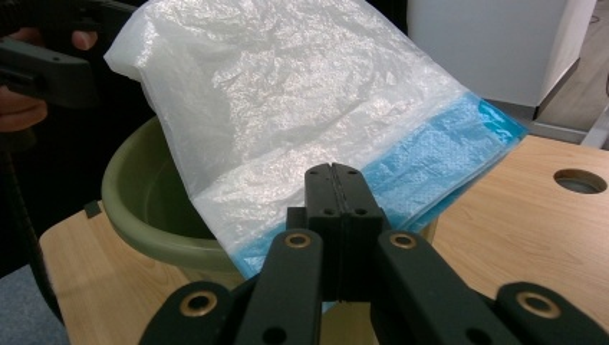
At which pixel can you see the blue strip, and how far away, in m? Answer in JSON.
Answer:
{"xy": [431, 154], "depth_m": 0.129}

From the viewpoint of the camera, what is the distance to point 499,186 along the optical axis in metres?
0.392

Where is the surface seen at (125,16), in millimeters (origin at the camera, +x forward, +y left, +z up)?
(194, 111, 98)

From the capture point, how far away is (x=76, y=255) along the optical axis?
1.380 feet

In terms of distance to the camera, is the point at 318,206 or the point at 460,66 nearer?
the point at 318,206

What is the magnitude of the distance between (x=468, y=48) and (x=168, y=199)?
182.9 cm

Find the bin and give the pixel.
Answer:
(135, 200)

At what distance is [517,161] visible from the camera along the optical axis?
1.387 feet

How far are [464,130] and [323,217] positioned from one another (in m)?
0.090

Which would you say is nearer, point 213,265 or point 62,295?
point 213,265

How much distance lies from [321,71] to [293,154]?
0.053 metres

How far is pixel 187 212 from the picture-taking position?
23.9 centimetres

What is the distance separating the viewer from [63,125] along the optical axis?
3.236 feet

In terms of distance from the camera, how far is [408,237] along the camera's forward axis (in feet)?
0.238

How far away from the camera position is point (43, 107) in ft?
0.713

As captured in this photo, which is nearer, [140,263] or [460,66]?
[140,263]

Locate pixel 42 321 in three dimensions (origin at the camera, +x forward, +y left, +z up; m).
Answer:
(1.121, 0.942, -0.536)

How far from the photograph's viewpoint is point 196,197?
0.450 feet

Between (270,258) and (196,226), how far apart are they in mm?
194
